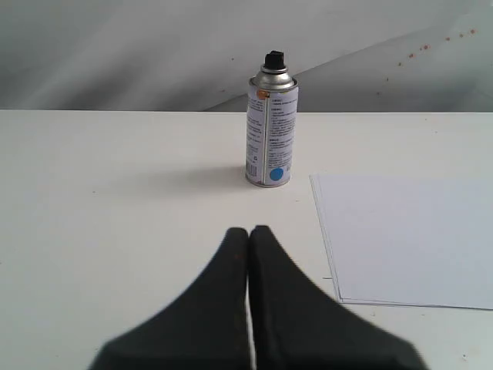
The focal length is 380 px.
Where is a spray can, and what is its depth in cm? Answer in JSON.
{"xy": [273, 89], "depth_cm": 41.6}
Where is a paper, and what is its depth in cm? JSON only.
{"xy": [410, 240], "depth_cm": 39.9}
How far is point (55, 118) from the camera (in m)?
0.666
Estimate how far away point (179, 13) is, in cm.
69.2
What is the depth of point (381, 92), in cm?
79.4
